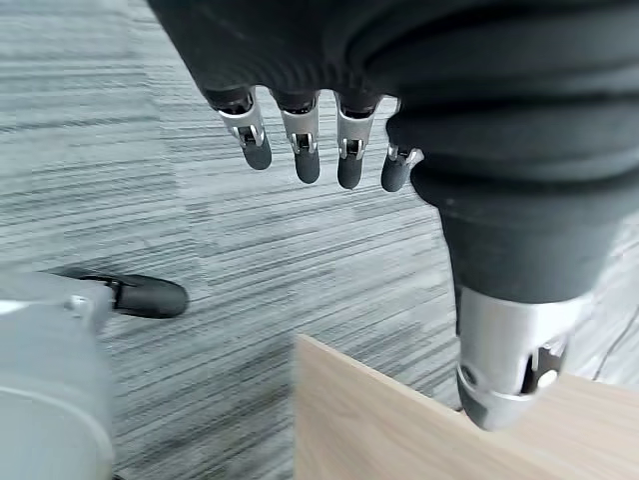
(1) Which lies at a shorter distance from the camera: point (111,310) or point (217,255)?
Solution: Point (111,310)
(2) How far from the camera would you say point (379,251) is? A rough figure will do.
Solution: 0.75 meters
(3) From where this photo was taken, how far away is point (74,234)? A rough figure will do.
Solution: 0.48 meters
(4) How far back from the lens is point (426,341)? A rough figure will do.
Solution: 0.80 meters
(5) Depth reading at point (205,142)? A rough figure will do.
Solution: 0.57 meters
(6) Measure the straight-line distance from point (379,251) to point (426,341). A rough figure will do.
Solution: 0.27 meters
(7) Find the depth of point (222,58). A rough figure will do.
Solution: 0.08 meters
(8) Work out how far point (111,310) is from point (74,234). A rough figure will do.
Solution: 0.13 meters
